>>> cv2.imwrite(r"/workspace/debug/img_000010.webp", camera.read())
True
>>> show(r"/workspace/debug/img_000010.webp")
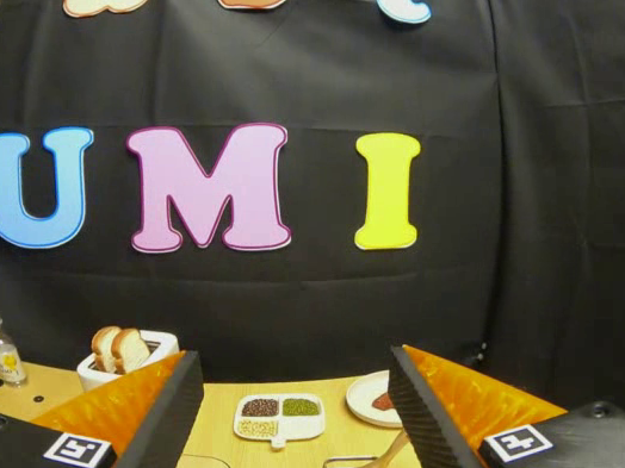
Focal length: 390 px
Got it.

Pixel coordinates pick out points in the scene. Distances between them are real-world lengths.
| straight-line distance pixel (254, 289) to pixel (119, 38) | 72.3 centimetres. |
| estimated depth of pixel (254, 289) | 84.8 centimetres. |
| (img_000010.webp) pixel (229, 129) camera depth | 77.4 centimetres. |
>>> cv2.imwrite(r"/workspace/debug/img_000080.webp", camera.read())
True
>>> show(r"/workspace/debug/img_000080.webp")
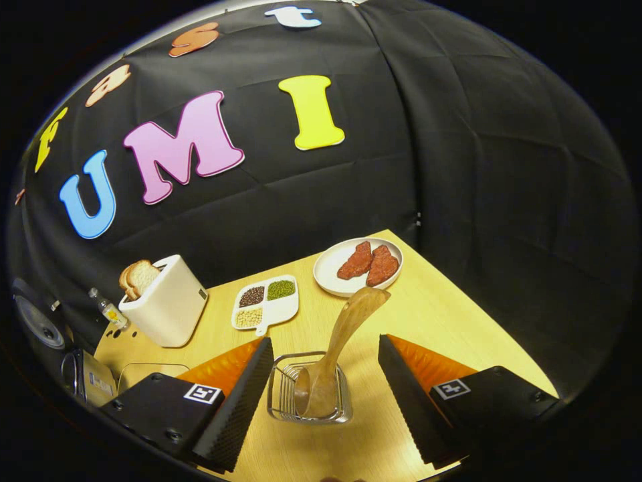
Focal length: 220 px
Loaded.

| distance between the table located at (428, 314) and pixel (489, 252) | 50.5 centimetres. |
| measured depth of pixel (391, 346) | 11.0 centimetres. |
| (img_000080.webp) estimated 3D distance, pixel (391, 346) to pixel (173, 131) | 71.4 centimetres. |
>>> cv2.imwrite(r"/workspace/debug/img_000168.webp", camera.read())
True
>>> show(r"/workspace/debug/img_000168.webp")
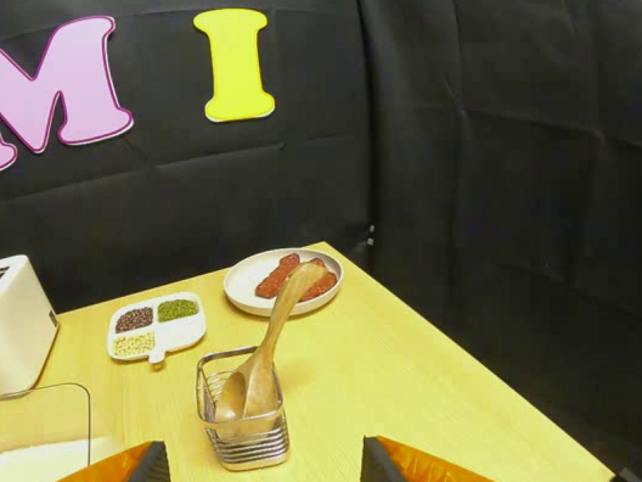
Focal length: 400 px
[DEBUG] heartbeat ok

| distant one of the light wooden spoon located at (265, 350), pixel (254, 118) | Pixel (254, 118). |
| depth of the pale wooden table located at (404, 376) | 44.8 centimetres. |
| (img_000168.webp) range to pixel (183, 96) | 71.8 centimetres. |
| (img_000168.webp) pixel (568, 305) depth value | 74.4 centimetres. |
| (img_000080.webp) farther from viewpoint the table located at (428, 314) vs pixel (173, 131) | Pixel (173, 131). |
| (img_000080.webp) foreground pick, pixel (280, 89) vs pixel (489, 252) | Pixel (280, 89). |
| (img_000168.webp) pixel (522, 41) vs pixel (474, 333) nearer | Pixel (522, 41). |
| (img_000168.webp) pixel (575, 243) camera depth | 70.6 centimetres. |
